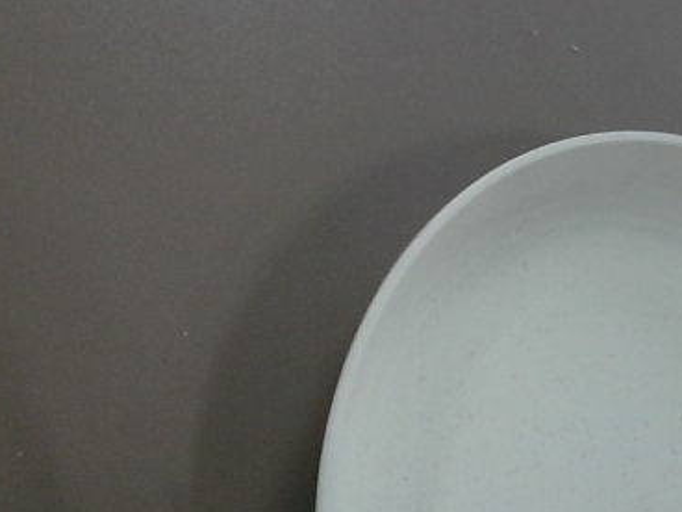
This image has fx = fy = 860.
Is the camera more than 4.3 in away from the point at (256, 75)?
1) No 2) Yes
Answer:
2
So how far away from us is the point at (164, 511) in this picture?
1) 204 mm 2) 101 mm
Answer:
1
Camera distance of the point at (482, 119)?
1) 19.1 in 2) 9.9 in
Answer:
2
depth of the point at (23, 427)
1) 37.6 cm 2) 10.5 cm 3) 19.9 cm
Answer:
3
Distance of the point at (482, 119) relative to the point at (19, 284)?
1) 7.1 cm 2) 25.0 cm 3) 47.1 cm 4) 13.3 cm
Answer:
4
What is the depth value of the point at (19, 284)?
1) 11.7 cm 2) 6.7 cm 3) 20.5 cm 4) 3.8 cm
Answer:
3
